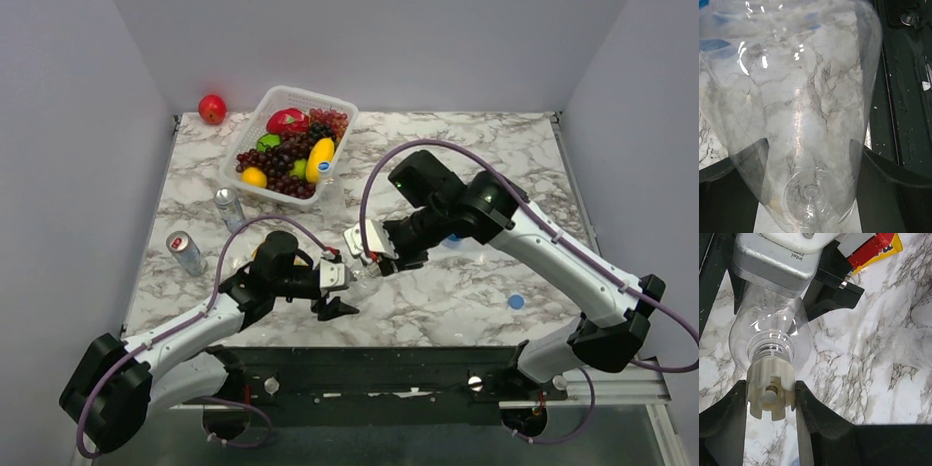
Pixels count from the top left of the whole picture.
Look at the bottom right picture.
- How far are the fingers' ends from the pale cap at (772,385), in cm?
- Approximately 1.0 centimetres.
